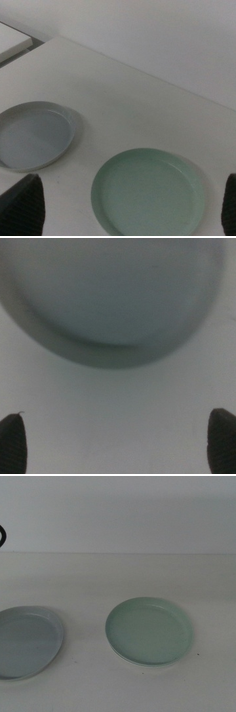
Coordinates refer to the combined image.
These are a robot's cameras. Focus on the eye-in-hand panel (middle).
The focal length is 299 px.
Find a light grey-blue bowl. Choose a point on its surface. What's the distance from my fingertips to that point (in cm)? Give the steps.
Where the fingertips would meet: pixel (116, 435), depth ≈ 11.9 cm
Light grey-blue bowl: pixel (103, 291), depth ≈ 24.0 cm
Forward = object depth - fingertip depth = 24.0 - 11.9 = 12.1 cm
Right of the fingertips ≈ -0.6 cm
Down from the fingertips ≈ -8.3 cm
Total distance = √(forward² + right² + down²) = √(12.1² + (-0.6)² + (-8.3)²) = 14.7 cm
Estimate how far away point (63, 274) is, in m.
0.230
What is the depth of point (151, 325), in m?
0.252
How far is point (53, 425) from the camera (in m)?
0.234
